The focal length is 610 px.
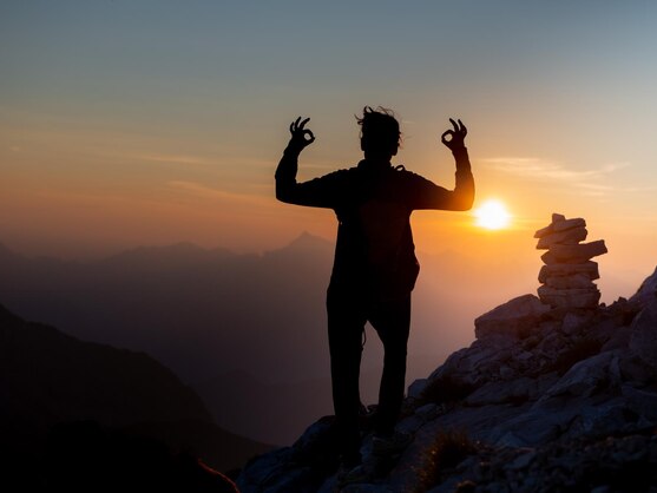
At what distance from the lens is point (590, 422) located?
9.15 meters

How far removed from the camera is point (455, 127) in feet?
20.4

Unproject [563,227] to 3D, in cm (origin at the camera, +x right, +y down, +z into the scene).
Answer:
(768, -64, 2005)

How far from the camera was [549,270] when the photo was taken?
20.6 m

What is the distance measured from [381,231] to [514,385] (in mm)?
12108

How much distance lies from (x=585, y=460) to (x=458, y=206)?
2.57 metres

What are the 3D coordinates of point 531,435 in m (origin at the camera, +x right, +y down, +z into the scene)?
(3.45, 3.22, 10.42)

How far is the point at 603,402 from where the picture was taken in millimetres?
11515

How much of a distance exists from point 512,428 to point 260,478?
968 cm

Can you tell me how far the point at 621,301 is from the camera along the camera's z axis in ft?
63.6

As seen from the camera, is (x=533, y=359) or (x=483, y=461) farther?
(x=533, y=359)

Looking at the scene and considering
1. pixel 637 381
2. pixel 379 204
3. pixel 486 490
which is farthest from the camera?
pixel 637 381

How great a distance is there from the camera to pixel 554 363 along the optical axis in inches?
658

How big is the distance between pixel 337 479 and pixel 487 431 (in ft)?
18.1

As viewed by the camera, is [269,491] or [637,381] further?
[269,491]

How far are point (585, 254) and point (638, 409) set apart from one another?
1179 cm

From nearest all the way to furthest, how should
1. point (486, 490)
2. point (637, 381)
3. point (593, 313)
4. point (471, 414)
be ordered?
point (486, 490)
point (637, 381)
point (471, 414)
point (593, 313)

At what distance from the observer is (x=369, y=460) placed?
24.8ft

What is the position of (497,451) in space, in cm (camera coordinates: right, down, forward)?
(173, 210, 630)

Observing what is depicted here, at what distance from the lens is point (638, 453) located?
15.3 feet

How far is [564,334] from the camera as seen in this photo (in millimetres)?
18717

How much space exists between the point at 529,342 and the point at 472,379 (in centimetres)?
227

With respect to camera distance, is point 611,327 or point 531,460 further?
point 611,327
